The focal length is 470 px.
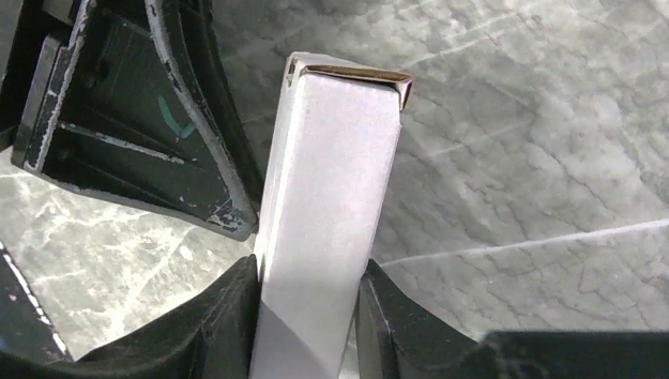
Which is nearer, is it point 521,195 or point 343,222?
point 343,222

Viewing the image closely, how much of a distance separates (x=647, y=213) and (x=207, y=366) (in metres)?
0.146

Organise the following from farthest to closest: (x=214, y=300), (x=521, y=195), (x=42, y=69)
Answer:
(x=521, y=195), (x=42, y=69), (x=214, y=300)

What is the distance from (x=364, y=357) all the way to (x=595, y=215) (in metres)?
0.098

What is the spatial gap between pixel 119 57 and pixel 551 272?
0.546ft

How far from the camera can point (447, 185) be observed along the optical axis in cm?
17.8

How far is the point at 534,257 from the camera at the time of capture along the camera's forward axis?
0.169 metres

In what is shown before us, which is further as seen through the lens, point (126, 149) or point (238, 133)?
point (238, 133)

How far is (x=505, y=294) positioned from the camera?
0.574 feet

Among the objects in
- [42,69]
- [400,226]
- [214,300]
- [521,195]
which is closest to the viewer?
[214,300]

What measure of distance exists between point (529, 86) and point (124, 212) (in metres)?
0.209

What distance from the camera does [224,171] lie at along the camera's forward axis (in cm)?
17.2

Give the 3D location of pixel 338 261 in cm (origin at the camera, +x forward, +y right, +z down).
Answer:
(11.9, 0.1, 1.9)

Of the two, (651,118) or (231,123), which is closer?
(651,118)

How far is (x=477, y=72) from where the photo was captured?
0.167m

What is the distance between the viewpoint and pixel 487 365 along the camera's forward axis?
0.039 meters

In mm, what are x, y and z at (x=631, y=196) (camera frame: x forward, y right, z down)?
(154, 98, 2)

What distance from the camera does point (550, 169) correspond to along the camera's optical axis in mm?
162

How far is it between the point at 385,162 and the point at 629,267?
103mm

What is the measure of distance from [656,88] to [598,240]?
52mm

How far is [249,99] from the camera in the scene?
0.208 metres

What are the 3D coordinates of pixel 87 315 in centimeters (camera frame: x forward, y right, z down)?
(28.1, -15.4, 7.8)

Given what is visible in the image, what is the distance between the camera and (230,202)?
0.180 m
